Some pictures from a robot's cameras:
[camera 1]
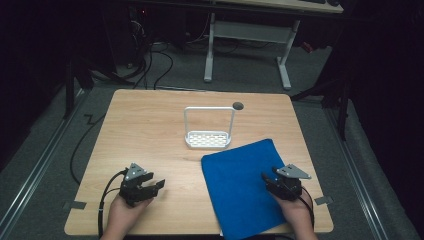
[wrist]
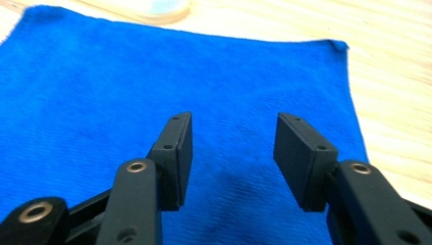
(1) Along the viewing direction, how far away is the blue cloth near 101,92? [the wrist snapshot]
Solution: 16.4 centimetres
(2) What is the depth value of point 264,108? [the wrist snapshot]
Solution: 16.8 centimetres
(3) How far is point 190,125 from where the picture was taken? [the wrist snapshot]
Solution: 9.9 centimetres
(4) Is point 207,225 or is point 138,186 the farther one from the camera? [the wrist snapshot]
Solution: Point 207,225
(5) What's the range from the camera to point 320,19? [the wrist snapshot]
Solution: 25.3 centimetres
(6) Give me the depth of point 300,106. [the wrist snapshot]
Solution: 17.2 centimetres
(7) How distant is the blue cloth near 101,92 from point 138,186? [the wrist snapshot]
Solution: 12.8 centimetres
